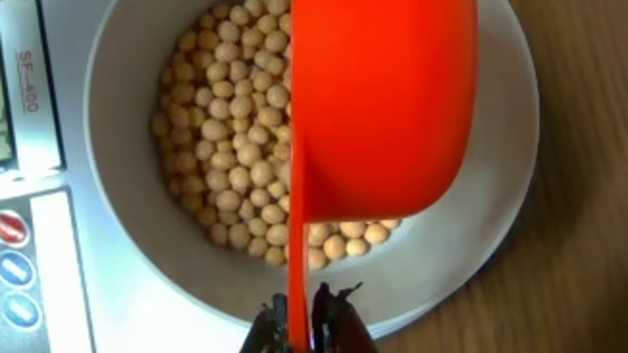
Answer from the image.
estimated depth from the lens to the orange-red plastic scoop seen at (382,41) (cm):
9.3
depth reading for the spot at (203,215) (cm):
19.0
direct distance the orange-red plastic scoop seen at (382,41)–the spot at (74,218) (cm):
15.8
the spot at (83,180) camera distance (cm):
21.6
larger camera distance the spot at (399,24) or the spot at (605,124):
spot at (605,124)
